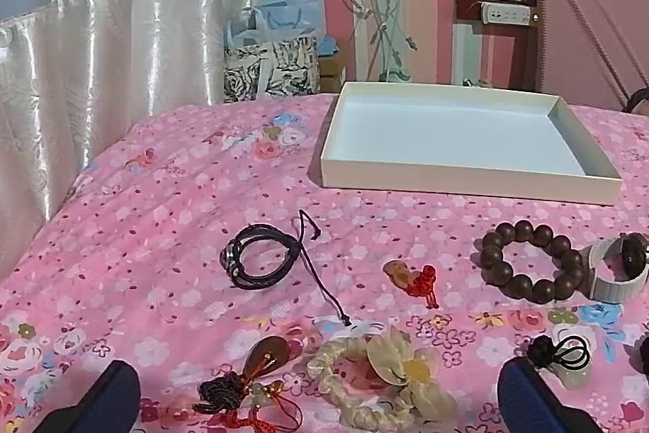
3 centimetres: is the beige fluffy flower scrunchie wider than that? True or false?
True.

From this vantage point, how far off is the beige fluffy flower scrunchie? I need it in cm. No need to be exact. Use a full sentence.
Along the camera's viewing axis, the beige fluffy flower scrunchie is 25 centimetres out.

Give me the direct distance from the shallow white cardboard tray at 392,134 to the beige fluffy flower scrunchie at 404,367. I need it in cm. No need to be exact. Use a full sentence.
Measured in 3D, the distance from the shallow white cardboard tray at 392,134 to the beige fluffy flower scrunchie at 404,367 is 37 centimetres.

